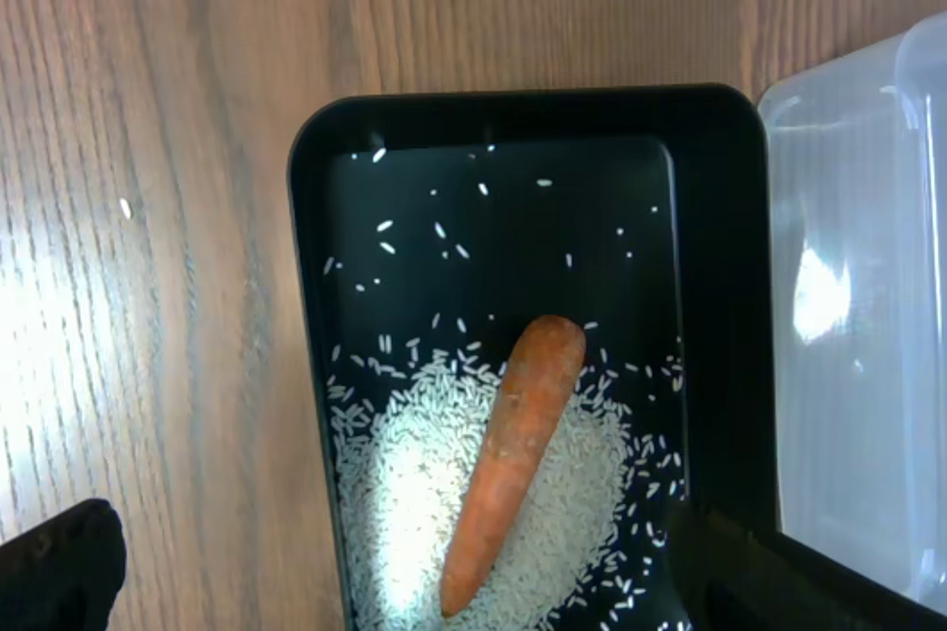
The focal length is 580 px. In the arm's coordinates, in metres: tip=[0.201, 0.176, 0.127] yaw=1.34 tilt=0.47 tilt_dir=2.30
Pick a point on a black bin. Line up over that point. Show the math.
Black bin: at (349, 213)
Spot straight below the gripper: (286, 379)
Offset right in the picture ≈ 0.024 m
Offset up in the picture ≈ 0.065 m
Picture right, in the arm's axes = (cos(yaw), sin(yaw)) = (cos(1.34), sin(1.34)) = (0.229, 0.973)
Picture up, in the arm's axes = (-sin(yaw), cos(yaw)) = (-0.973, 0.229)
Move = offset right × picture right + offset up × picture up = 0.024 × (0.229, 0.973) + 0.065 × (-0.973, 0.229) = (-0.058, 0.038) m
Goal = tip + move = (0.201, 0.176) + (-0.058, 0.038) = (0.143, 0.214) m
Distance to move = √((-0.058)² + 0.038²) = 0.069 m
Lined up before the move (within 0.02 m)? 0.069 ≥ 0.02, so no
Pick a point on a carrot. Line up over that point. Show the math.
Carrot: at (510, 460)
Spot straight below the gripper: (286, 379)
Offset right in the picture ≈ 0.083 m
Offset up in the picture ≈ -0.030 m
Picture right, in the arm's axes = (cos(yaw), sin(yaw)) = (cos(1.34), sin(1.34)) = (0.229, 0.973)
Picture up, in the arm's axes = (-sin(yaw), cos(yaw)) = (-0.973, 0.229)
Move = offset right × picture right + offset up × picture up = 0.083 × (0.229, 0.973) + (-0.030) × (-0.973, 0.229) = (0.048, 0.074) m
Goal = tip + move = (0.201, 0.176) + (0.048, 0.074) = (0.249, 0.250) m
Distance to move = √(0.048² + 0.074²) = 0.088 m
Lined up before the move (within 0.02 m)? 0.088 ≥ 0.02, so no
